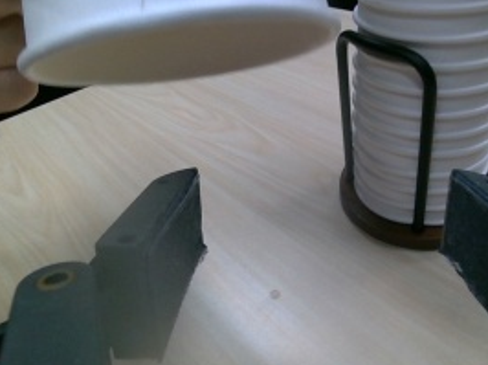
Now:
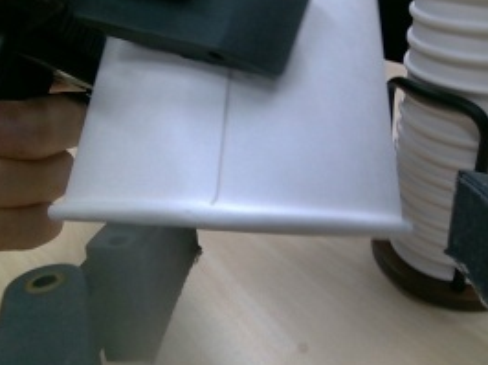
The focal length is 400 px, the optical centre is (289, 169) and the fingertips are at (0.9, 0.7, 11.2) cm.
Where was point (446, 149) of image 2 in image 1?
[395, 98]
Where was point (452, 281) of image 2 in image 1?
[412, 223]
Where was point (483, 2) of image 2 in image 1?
out of view
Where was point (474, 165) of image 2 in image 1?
[421, 113]
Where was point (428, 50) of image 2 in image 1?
[372, 2]
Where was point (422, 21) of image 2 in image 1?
out of view
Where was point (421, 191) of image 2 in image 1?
[380, 143]
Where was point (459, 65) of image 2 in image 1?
[401, 15]
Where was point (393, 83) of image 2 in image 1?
[344, 37]
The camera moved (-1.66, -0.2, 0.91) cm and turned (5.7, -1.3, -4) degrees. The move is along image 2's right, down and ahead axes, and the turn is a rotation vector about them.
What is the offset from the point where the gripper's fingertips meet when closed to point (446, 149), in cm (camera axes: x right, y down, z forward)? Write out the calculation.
Match in image 1: (395, 98)
Lens distortion: small
Without the rotation = (395, 98) rotated by (-5.7, 1.3, 4) degrees = (407, 146)
Disparity in x = 407 - 446 = -39 px
Pixels from centre = 407 - 289 = 118 px
Depth = (focal length × move right - pixels from centre × move ahead) / disparity = (400 × (-1.66) - 118 × 0.91) / (-39) = (-664 - 107.38) / (-39) = -771.38 / (-39) = 19.8 cm
Right of the camera = (x - centre x) × depth / focal length = (446 - 289) × 19.8 / 400 = 7.8 cm
Down from the camera = (y - centre y) × depth / focal length = (149 - 169) × 19.8 / 400 = -1.0 cm
From the fingertips = (right, down, depth) - fingertips = (7.8, -1.0, 19.8) - (0.9, 0.7, 11.2) = (6.9, -1.7, 8.6) cm
If I closed now, would that point be between the fingertips? no
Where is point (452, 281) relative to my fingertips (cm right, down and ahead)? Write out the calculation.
Match in image 1: (412, 223)
Lens distortion: small
Without the rotation = (412, 223) rotated by (-5.7, 1.3, 4) degrees = (419, 274)
Disparity in x = 419 - 452 = -33 px
Pixels from centre = 419 - 289 = 130 px
Depth = (focal length × move right - pixels from centre × move ahead) / disparity = (400 × (-1.66) - 130 × 0.91) / (-33) = (-664 - 118.3) / (-33) = -782.3 / (-33) = 23.7 cm
Right of the camera = (x - centre x) × depth / focal length = (452 - 289) × 23.7 / 400 = 9.7 cm
Down from the camera = (y - centre y) × depth / focal length = (281 - 169) × 23.7 / 400 = 6.6 cm
From the fingertips = (right, down, depth) - fingertips = (9.7, 6.6, 23.7) - (0.9, 0.7, 11.2) = (8.8, 5.9, 12.5) cm
If I closed now, would that point be between the fingertips? no
